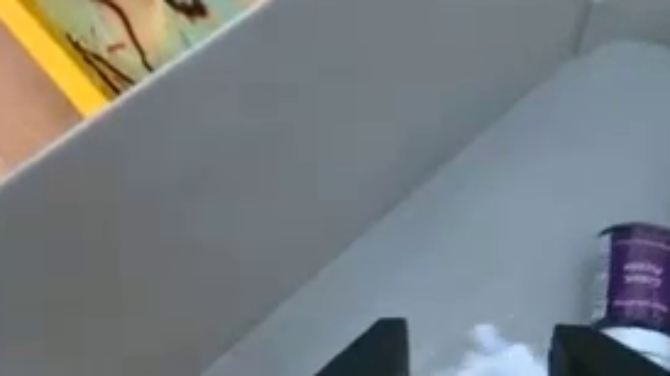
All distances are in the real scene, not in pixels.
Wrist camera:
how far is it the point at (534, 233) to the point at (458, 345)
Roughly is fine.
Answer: 3 centimetres
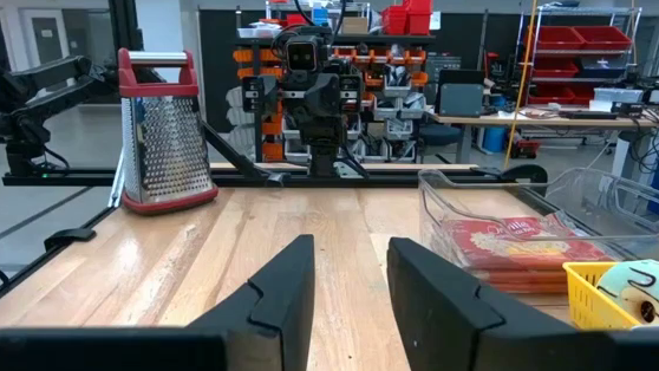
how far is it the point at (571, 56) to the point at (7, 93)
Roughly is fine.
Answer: 360 centimetres
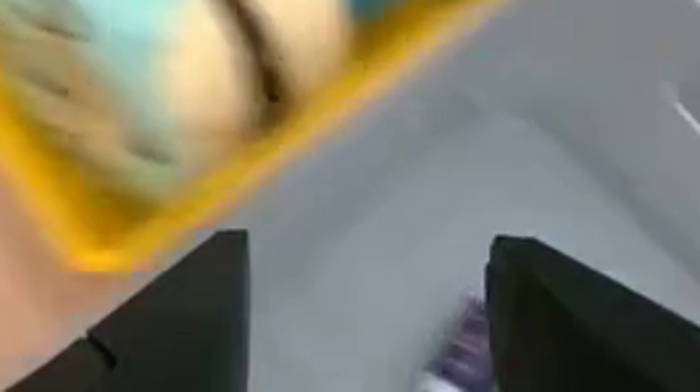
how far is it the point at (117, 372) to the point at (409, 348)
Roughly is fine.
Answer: 18 centimetres
